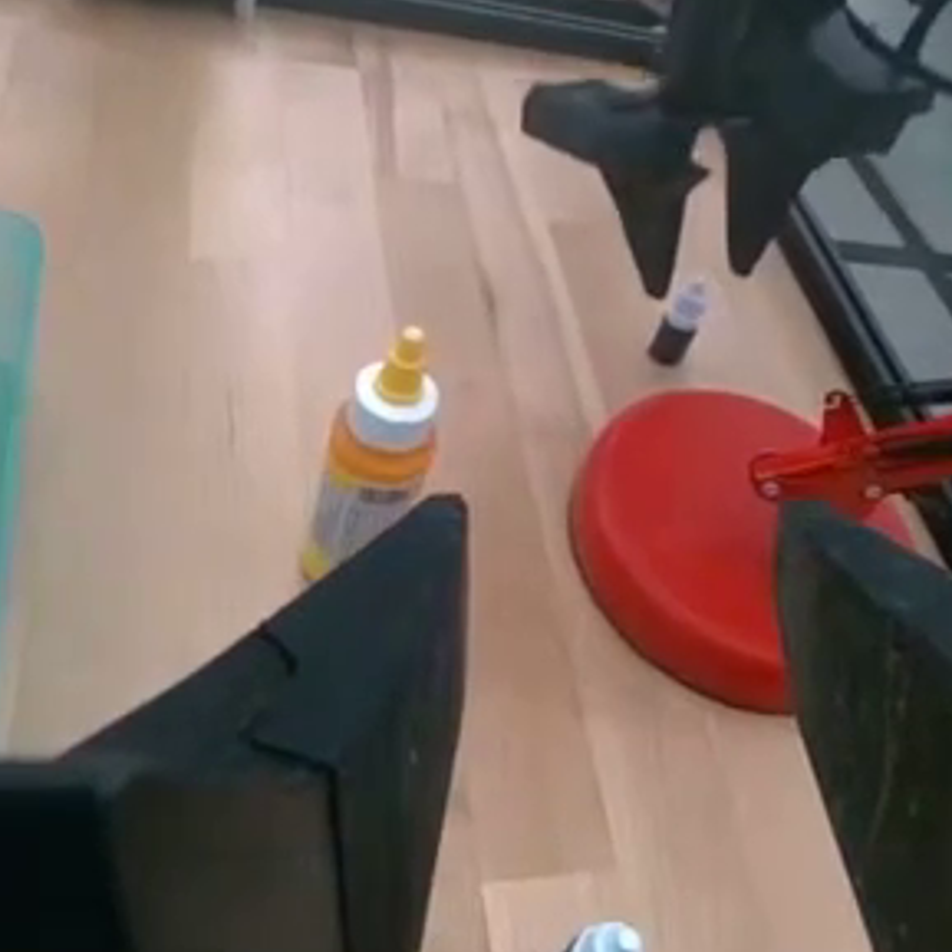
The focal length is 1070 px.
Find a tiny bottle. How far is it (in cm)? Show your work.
Location: (377, 459)
Opposite edges: (330, 445), (426, 468)
Size in the image = √((426 - 330)² + (468 - 445)²) = 99 px
Actual size ≈ 3.2 cm
Depth = focal length × actual size / size in the image = 1070 × 3.2 / 99 = 34.6 cm
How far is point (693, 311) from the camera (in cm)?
52.2
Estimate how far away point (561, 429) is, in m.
0.486
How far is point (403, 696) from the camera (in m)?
0.075
